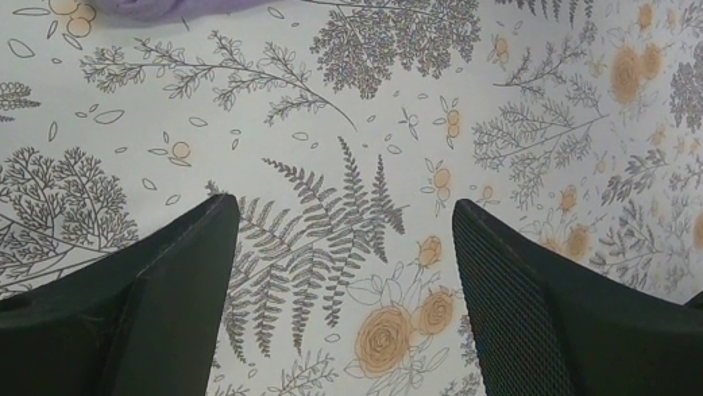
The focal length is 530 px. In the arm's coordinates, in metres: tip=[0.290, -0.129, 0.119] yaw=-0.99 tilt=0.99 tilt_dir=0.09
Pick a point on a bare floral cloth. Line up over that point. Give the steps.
Bare floral cloth: pixel (343, 207)
Where the gripper would land: (206, 175)
Gap right in the image ≈ 0.074 m
Gap up in the image ≈ -0.021 m
Image right, in the arm's axes = (cos(yaw), sin(yaw)) = (cos(-0.99), sin(-0.99)) = (0.549, -0.836)
Image up, in the arm's axes = (-sin(yaw), cos(yaw)) = (0.836, 0.549)
Move = gap right * image right + gap up * image up = 0.074 * (0.549, -0.836) + (-0.021) * (0.836, 0.549) = (0.023, -0.073) m
Goal = tip + move = (0.290, -0.129) + (0.023, -0.073) = (0.313, -0.202) m
Distance to move = sqrt(0.023^2 + (-0.073)^2) = 0.077 m
Lined up before moving (within 0.02 m)? 0.077 >= 0.02, so no
